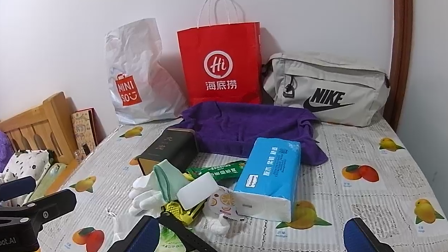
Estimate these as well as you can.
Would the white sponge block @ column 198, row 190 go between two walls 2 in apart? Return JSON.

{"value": true}

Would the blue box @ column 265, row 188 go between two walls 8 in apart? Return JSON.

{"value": true}

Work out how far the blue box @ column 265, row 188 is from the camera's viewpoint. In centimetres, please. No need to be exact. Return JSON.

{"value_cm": 32}

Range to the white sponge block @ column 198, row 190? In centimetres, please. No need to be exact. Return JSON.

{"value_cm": 29}

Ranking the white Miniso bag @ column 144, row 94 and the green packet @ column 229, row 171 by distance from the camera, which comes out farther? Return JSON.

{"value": "white Miniso bag"}

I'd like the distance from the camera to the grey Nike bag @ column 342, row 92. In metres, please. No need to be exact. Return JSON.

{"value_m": 0.54}

